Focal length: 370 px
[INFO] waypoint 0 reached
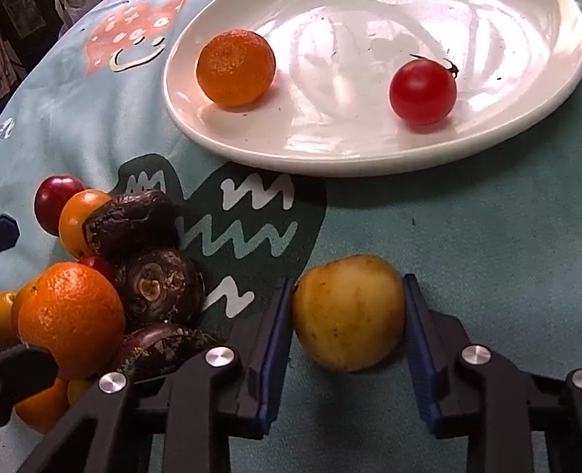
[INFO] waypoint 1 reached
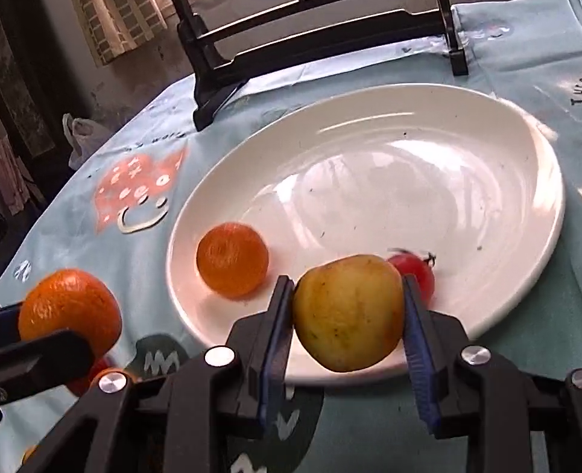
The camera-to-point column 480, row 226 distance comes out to 19.2 centimeters.
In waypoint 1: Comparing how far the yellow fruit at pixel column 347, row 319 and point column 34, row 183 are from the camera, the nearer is the yellow fruit at pixel column 347, row 319.
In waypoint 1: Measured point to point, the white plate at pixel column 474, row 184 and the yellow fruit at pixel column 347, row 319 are 16.3 centimeters apart.
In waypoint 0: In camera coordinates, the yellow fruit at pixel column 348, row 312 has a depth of 10.3 centimeters.
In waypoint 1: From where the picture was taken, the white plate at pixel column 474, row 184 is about 21.6 centimeters away.
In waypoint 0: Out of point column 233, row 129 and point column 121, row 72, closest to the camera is point column 233, row 129.
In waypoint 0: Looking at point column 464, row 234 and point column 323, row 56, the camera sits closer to point column 464, row 234.
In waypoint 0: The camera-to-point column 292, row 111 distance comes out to 18.9 centimeters.
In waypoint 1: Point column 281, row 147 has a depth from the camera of 31.7 centimeters.
